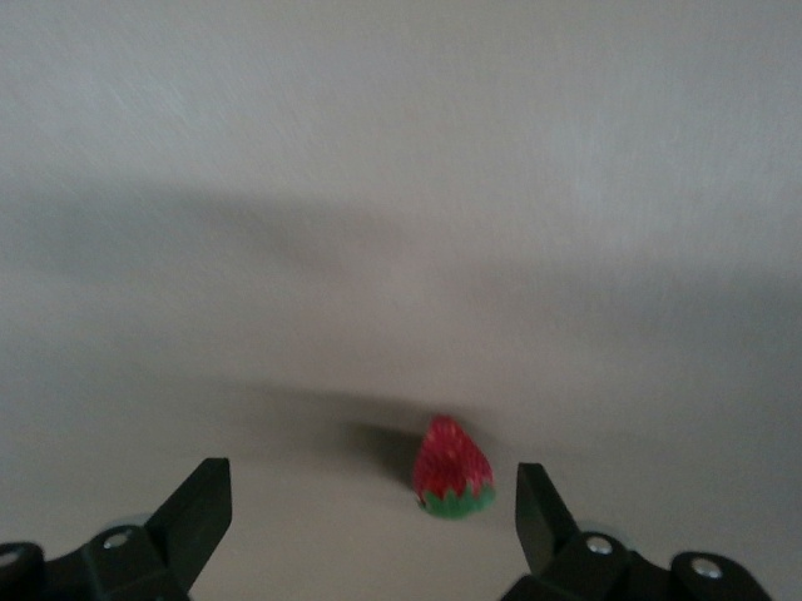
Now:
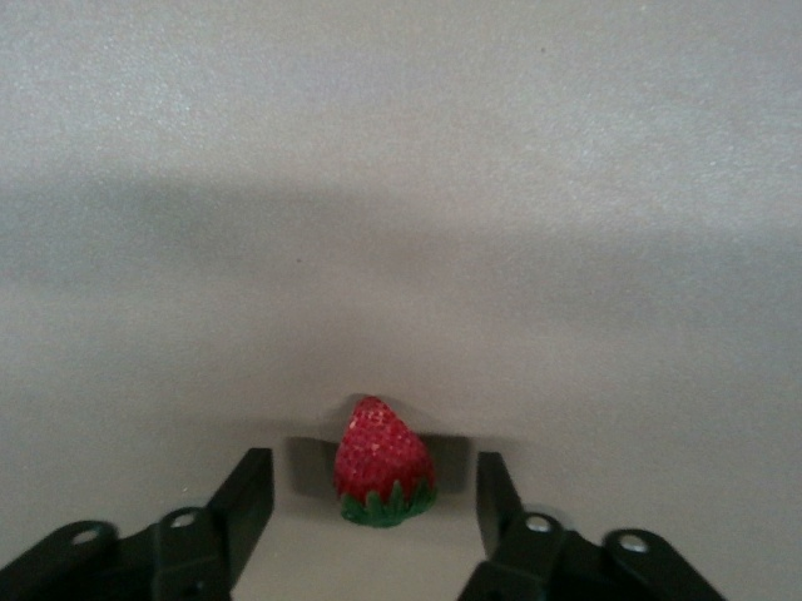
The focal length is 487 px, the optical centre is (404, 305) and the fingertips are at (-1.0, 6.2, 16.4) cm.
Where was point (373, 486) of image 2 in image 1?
[449, 485]
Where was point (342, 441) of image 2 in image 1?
[422, 447]
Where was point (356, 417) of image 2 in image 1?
[433, 431]
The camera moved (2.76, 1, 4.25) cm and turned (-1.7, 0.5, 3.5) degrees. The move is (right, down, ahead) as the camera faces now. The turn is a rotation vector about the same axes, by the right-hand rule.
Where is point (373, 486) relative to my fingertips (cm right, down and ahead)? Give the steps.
Match in image 1: (449, 485)
Lens distortion: small
Corrected for the turn = (449, 485) rotated by (1.7, -0.5, -3.5) degrees = (455, 466)
Disparity in x = 455 − 373 = 82 px
Pixels from centre = 455 − 404 = 51 px
Depth = (focal length × move right − pixels from centre × move ahead) / disparity = (487 × 2.76 − 51 × 4.25) / 82 = (1344.12 − 216.75) / 82 = 1127.37 / 82 = 13.7 cm
Right of the camera = (x − centre x) × depth / focal length = (373 − 404) × 13.7 / 487 = -0.9 cm
Down from the camera = (y − centre y) × depth / focal length = (486 − 305) × 13.7 / 487 = 5.1 cm
Offset = (right, down, depth) − fingertips = (-0.9, 5.1, 13.7) − (-1.0, 6.2, 16.4) = (0.1, -1.1, -2.7) cm
Between the fingers? maybe
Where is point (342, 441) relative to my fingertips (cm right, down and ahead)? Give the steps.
Match in image 1: (422, 447)
Lens distortion: small
Corrected for the turn = (422, 447) rotated by (1.7, -0.5, -3.5) degrees = (426, 430)
Disparity in x = 426 − 342 = 84 px
Pixels from centre = 426 − 404 = 22 px
Depth = (focal length × move right − pixels from centre × move ahead) / disparity = (487 × 2.76 − 22 × 4.25) / 84 = (1344.12 − 93.5) / 84 = 1250.62 / 84 = 14.9 cm
Right of the camera = (x − centre x) × depth / focal length = (342 − 404) × 14.9 / 487 = -1.9 cm
Down from the camera = (y − centre y) × depth / focal length = (441 − 305) × 14.9 / 487 = 4.2 cm
Offset = (right, down, depth) − fingertips = (-1.9, 4.2, 14.9) − (-1.0, 6.2, 16.4) = (-0.9, -2.0, -1.5) cm
Between the fingers? no
